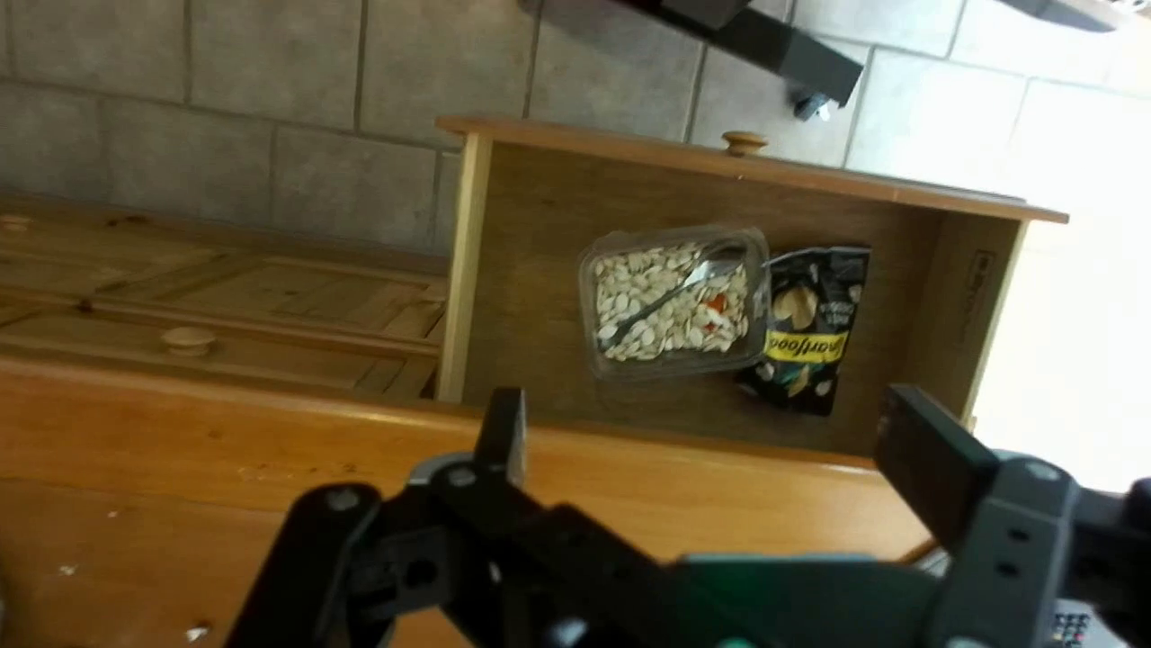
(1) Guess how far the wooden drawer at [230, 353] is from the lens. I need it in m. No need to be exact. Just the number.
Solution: 0.65
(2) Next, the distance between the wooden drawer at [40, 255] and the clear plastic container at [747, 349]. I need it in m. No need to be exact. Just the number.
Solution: 0.95
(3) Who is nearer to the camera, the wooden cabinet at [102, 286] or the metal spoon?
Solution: metal spoon
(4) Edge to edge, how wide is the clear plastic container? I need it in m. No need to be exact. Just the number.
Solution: 0.19
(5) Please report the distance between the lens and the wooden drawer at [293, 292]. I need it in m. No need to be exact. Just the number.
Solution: 0.94
